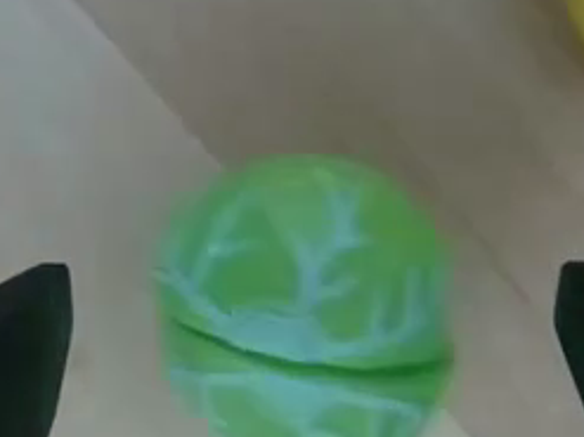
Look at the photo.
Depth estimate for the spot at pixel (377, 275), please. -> 11.3 centimetres
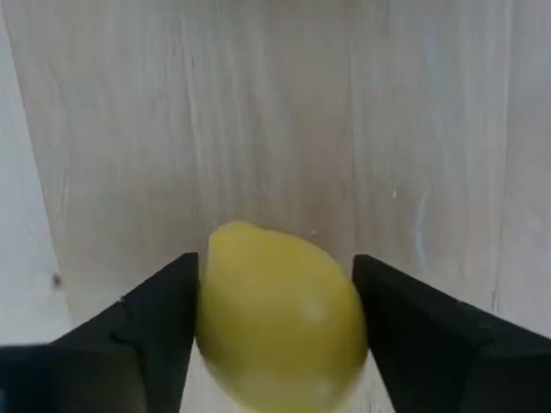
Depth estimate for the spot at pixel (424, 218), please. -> 11.7 centimetres
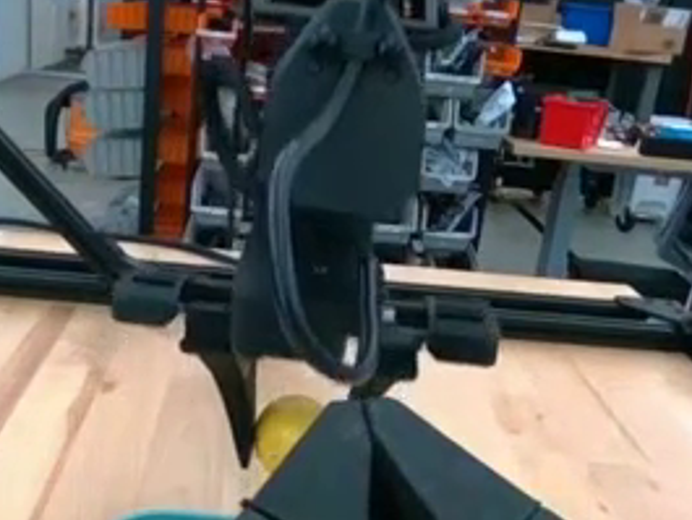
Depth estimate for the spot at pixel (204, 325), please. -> 40.0 centimetres
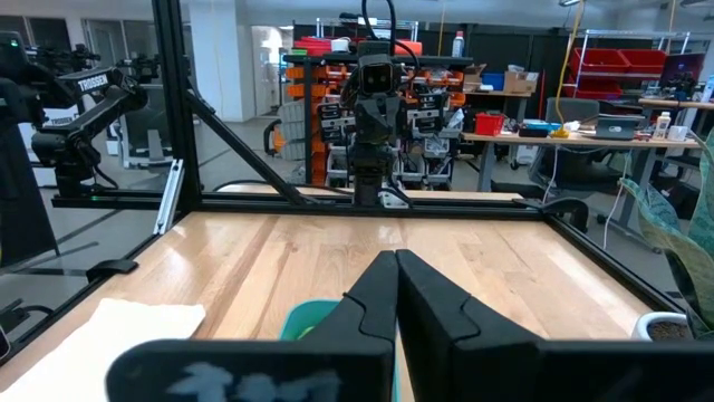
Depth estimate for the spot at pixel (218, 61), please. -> 455.5 centimetres
